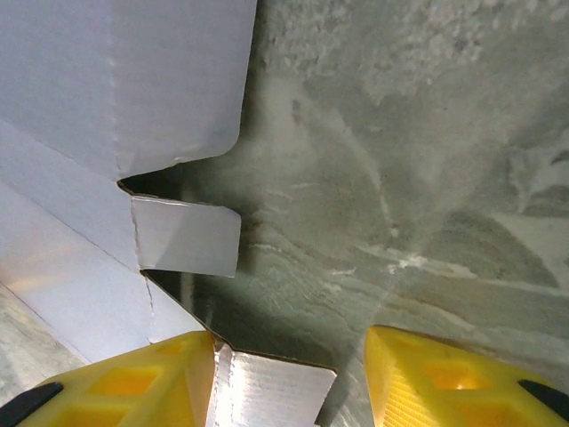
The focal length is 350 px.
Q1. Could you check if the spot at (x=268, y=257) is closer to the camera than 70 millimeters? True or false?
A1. false

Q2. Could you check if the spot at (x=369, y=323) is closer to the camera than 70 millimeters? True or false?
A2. false

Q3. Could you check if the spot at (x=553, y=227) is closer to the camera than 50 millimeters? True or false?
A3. false

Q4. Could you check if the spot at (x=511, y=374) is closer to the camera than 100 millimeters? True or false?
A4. true

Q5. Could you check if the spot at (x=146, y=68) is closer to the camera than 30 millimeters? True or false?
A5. false

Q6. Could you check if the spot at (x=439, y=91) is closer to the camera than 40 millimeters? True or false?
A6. false

